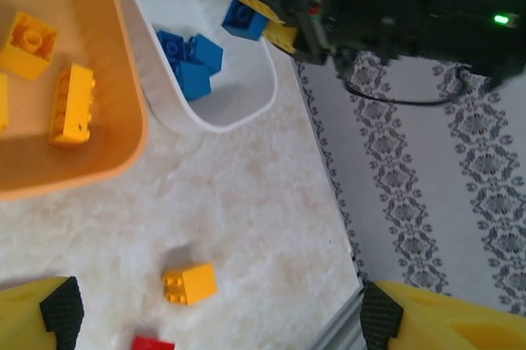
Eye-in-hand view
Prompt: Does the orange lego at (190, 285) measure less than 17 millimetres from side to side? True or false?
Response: False.

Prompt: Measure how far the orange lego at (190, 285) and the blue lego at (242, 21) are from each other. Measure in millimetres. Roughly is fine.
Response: 244 millimetres.

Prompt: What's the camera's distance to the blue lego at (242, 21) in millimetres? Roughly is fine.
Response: 318 millimetres.

